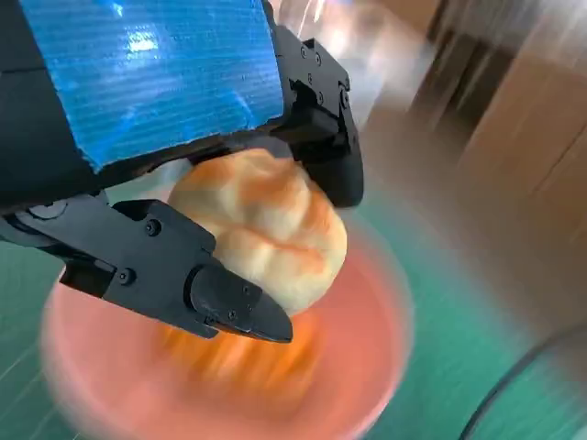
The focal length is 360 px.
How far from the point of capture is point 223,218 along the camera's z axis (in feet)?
0.39

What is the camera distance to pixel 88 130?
53 millimetres

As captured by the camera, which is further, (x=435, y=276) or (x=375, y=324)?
(x=435, y=276)

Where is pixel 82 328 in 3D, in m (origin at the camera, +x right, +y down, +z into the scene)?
(-0.100, 0.051, 0.170)

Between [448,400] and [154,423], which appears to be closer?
[154,423]

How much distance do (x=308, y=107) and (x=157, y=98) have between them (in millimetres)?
60

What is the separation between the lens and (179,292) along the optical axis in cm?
8.7

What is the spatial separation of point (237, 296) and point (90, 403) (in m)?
0.10

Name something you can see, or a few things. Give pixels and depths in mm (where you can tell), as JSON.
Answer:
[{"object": "bowl", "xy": [376, 312], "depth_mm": 226}, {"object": "bread", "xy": [261, 229]}]

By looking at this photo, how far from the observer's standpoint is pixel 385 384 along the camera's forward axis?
18.2 centimetres

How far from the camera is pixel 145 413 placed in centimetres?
15.7

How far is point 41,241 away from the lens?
0.213ft

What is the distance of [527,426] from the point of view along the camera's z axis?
0.27m

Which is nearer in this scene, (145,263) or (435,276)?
(145,263)

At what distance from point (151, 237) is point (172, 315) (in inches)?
0.78

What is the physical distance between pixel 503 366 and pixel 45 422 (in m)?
0.34

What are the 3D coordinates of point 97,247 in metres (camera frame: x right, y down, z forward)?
(-0.039, 0.005, 0.071)

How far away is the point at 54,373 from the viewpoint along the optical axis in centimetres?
23.7
